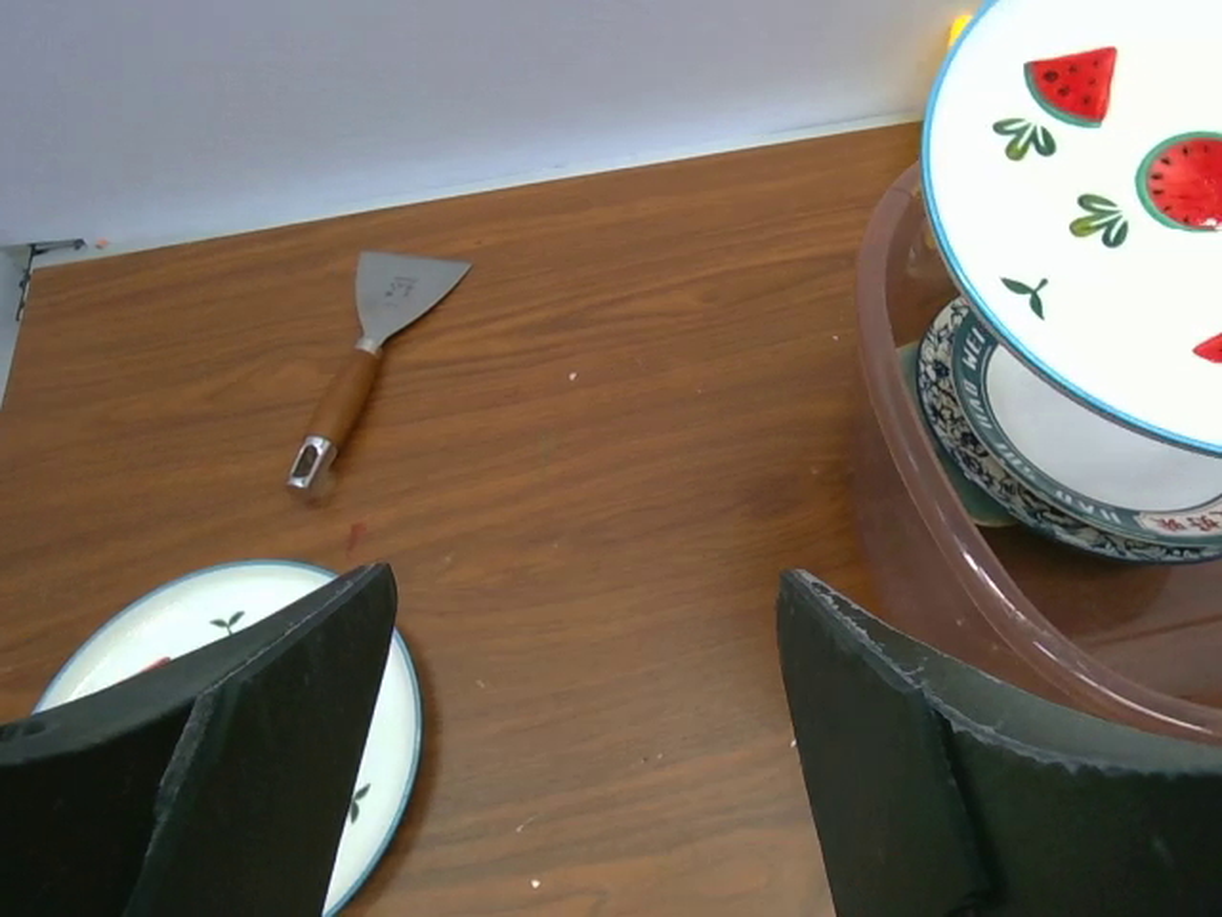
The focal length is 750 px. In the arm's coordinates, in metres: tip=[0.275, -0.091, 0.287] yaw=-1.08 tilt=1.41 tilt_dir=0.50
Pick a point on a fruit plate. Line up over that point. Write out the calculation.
Fruit plate: at (1072, 161)
Where the gripper would land: (615, 801)
Gap right in the image ≈ 0.158 m
Gap up in the image ≈ 0.158 m
Image right, in the arm's axes = (cos(yaw), sin(yaw)) = (cos(-1.08), sin(-1.08)) = (0.471, -0.882)
Image up, in the arm's axes = (-sin(yaw), cos(yaw)) = (0.882, 0.471)
Move = gap right × image right + gap up × image up = 0.158 × (0.471, -0.882) + 0.158 × (0.882, 0.471) = (0.214, -0.065) m
New position = tip + move = (0.275, -0.091) + (0.214, -0.065) = (0.489, -0.156) m
Length of the move = √(0.214² + (-0.065)²) = 0.224 m
Lined up to begin with (within 0.02 m)? 0.224 ≥ 0.02, so no
